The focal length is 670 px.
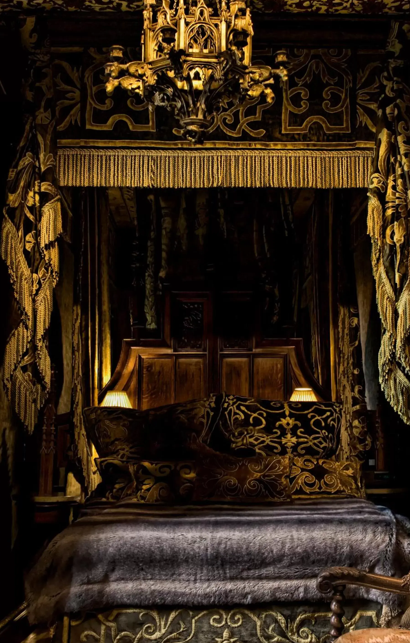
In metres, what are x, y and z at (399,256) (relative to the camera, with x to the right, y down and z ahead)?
(1.04, -0.35, 3.57)

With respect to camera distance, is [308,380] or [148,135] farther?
[308,380]

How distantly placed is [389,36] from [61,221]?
6.98 feet

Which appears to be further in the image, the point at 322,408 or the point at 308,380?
the point at 308,380

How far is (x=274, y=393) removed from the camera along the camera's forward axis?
6134mm

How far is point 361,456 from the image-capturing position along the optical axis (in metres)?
5.05

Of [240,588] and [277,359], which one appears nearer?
[240,588]

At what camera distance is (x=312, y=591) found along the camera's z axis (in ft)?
10.0

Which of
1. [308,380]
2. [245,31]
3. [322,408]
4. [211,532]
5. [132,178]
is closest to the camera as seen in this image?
[245,31]

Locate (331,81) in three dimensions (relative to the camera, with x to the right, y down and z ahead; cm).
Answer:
(72, -136, 378)

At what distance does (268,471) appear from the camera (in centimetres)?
398

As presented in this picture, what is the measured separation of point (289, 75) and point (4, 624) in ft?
11.1

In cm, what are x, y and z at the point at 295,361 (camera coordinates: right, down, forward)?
(84, 37, 617)

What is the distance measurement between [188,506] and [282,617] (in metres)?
0.85

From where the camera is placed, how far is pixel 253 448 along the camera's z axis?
4.49 m

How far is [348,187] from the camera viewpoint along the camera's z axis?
380 centimetres

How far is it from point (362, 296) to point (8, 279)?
150 inches

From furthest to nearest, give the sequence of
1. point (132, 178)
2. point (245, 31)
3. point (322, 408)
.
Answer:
point (322, 408), point (132, 178), point (245, 31)

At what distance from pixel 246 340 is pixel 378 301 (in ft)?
8.76

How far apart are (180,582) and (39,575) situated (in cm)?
65

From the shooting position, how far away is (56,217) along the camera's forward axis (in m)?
3.68

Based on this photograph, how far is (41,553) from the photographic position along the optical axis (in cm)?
372

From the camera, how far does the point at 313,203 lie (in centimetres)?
635
